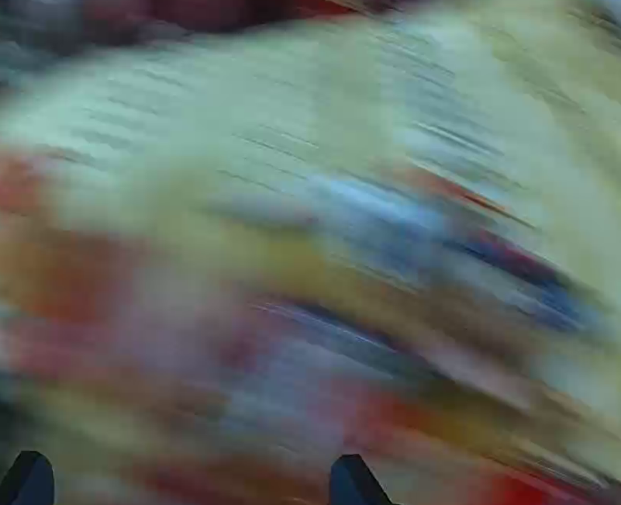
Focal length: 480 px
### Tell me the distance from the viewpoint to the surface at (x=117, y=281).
15in.

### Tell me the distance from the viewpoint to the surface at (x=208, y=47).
43in.

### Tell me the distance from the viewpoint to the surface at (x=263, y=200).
18in.

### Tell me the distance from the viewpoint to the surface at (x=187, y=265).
15in.

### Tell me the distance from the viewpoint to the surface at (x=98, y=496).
9in.

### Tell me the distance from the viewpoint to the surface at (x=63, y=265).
13in.

